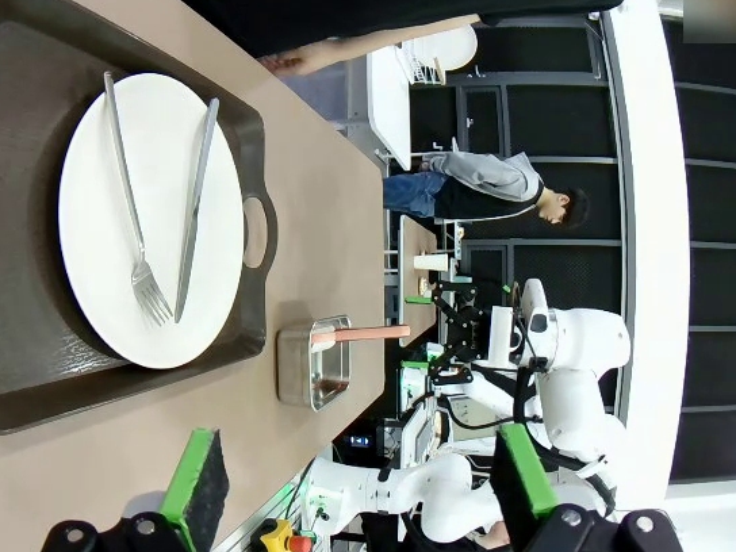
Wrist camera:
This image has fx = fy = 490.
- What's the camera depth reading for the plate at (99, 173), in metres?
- From the viewpoint of this photo, the plate at (99, 173) is 0.32 m away.
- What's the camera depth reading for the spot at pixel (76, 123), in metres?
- From the viewpoint of this photo, the spot at pixel (76, 123) is 0.32 m away.
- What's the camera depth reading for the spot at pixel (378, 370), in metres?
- From the viewpoint of this photo, the spot at pixel (378, 370) is 1.23 m away.
